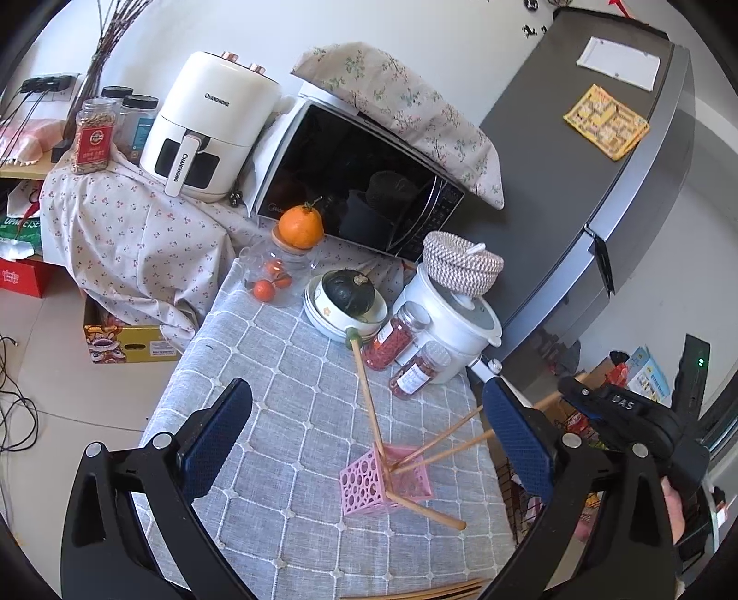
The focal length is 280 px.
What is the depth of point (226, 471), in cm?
26.6
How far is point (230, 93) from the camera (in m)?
0.364
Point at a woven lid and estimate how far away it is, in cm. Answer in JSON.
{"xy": [463, 261], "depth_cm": 50.5}
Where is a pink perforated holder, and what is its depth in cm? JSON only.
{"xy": [385, 480], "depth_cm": 26.8}
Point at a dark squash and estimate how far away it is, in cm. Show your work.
Position in the image: (348, 296)
Endpoints: (331, 271), (369, 310)
Span in the image = sqrt((369 - 331)**2 + (310 - 271)**2) = 54 px
Actual span ~ 10.8 cm
Depth = focal length * actual span / span in the image = 280 * 10.8 / 54 = 56.0 cm
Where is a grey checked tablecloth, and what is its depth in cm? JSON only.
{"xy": [277, 393], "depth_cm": 39.7}
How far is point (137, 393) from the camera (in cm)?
49.4
